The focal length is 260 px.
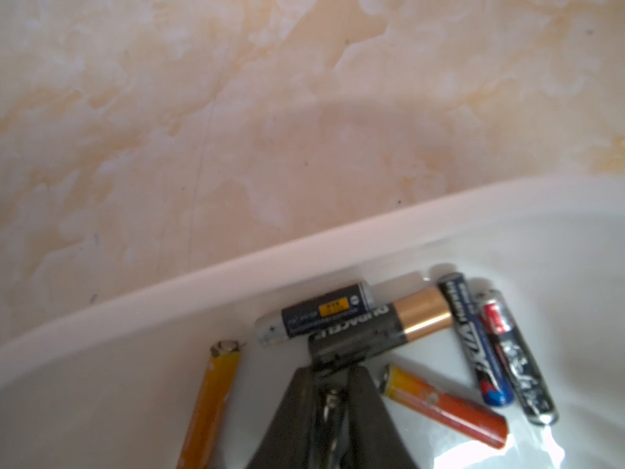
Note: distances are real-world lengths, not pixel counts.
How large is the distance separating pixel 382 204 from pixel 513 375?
0.07 m

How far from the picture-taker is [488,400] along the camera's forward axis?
0.277 ft

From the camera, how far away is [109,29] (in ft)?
0.38

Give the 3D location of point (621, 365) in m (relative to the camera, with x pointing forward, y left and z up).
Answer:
(0.087, -0.110, -0.044)

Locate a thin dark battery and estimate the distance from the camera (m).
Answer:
(332, 410), 0.085 m

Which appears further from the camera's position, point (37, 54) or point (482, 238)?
point (37, 54)

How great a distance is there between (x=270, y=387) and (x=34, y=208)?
0.383 feet

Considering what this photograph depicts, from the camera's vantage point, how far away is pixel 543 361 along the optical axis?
0.09m

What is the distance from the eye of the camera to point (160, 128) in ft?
0.36

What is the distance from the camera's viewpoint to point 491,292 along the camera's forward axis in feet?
0.29

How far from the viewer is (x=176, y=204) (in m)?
0.11

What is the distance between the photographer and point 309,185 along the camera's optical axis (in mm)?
103

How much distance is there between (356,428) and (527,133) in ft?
0.38

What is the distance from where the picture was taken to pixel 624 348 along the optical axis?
0.287ft

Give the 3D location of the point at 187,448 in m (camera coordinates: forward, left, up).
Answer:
(0.090, 0.041, -0.066)

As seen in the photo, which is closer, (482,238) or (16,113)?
(482,238)
